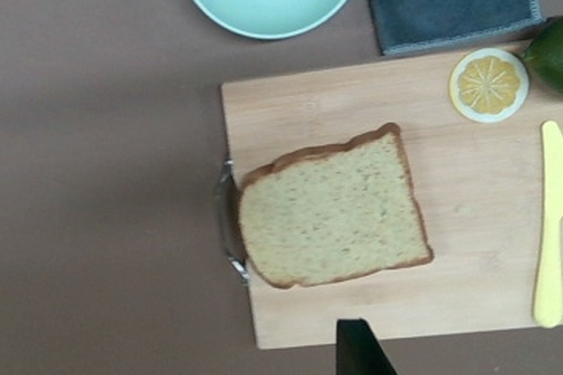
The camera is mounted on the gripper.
1. A bar sliding in from the right side of the image would reach which one last, the bread near (329, 216) or the lemon slice near (487, 84)?
A. the lemon slice B. the bread
B
2. Which of the bread near (329, 216) or the lemon slice near (487, 84) would throw a shadow covering less area if both stood equally far from a single light?
A. the lemon slice B. the bread
A
3. Would it be false to say the bread near (329, 216) is to the left of the lemon slice near (487, 84) from the camera's view?
A. no B. yes
A
